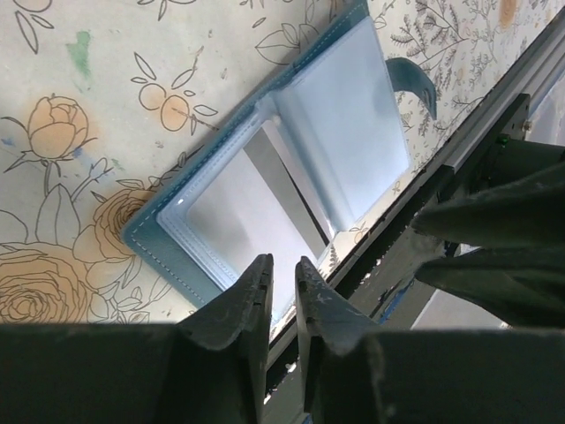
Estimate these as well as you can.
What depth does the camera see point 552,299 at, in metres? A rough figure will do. Around 0.13 m.
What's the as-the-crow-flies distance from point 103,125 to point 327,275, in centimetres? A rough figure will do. Roughly 16 cm.
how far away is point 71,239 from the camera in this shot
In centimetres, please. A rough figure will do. Approximately 12 cm.
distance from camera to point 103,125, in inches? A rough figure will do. The depth is 5 in.
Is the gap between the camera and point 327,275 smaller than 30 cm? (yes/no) yes
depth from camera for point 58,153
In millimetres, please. Maybe 115 mm.
